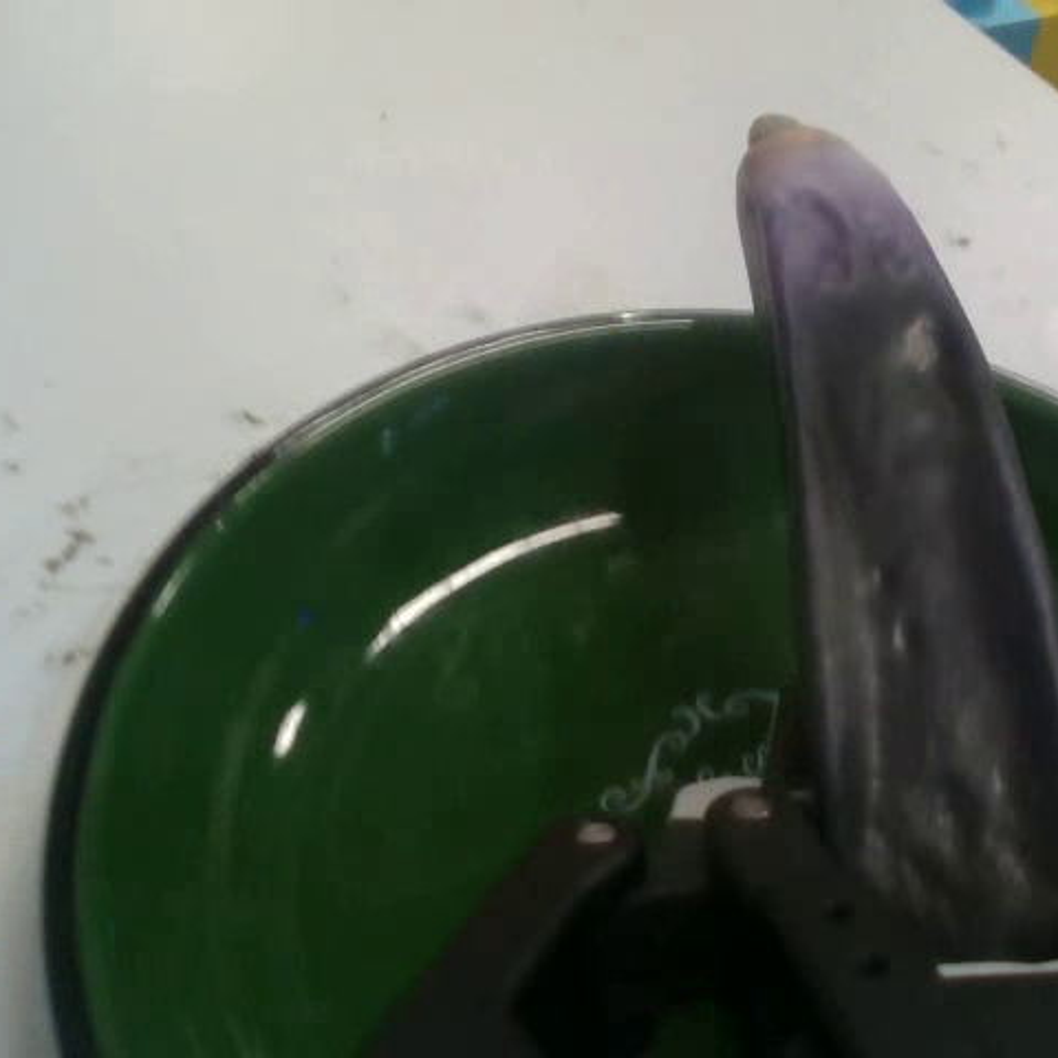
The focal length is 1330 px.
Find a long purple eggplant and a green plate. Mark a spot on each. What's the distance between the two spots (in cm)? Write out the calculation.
Long purple eggplant: pixel (940, 710), depth ≈ 15.4 cm
Green plate: pixel (486, 605), depth ≈ 26.1 cm
Difference in the image plane ≈ 6.8 cm
Depth difference = 26.1 − 15.4 = 10.7 cm
Straight-line distance = √(difference in the image plane² + depth difference²) = √(6.8² + 10.7²) = 12.7 cm
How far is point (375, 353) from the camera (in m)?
0.32
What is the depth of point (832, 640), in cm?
15.8
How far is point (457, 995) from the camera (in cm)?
11.2
